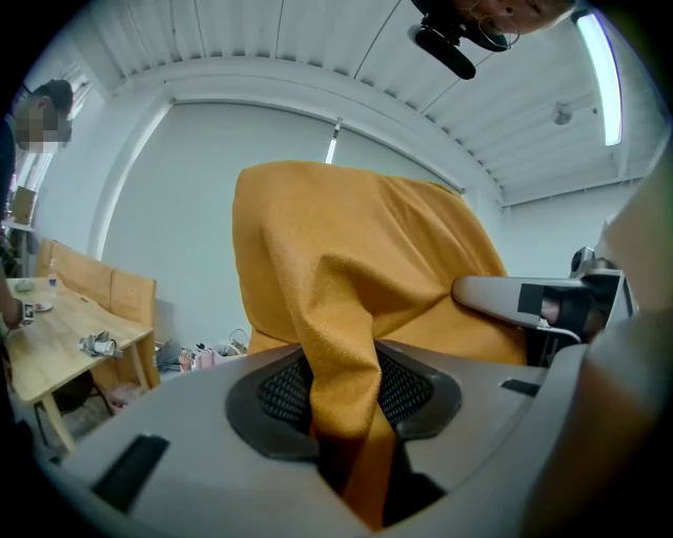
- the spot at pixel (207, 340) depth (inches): 32.7
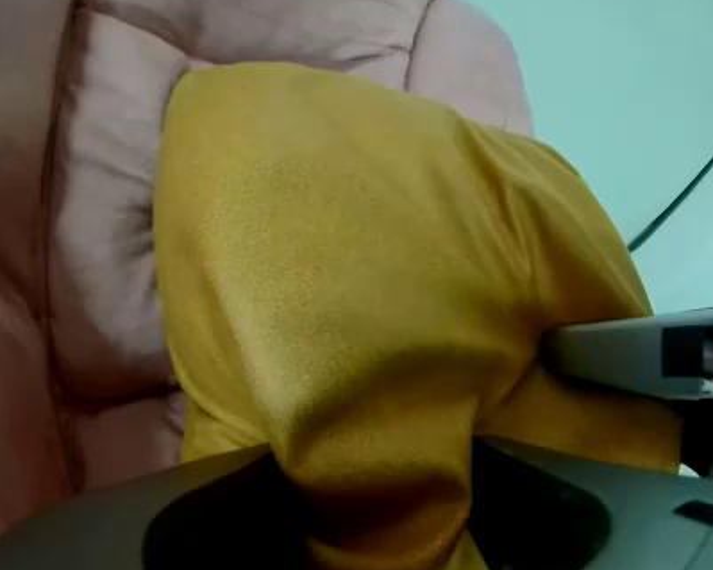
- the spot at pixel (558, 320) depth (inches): 5.0
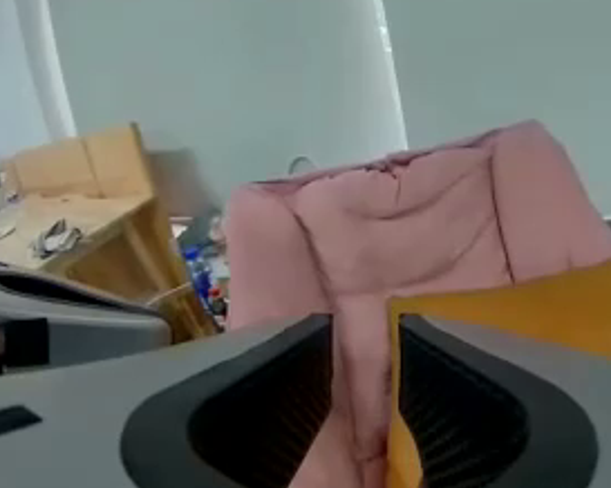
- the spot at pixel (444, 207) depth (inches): 21.6
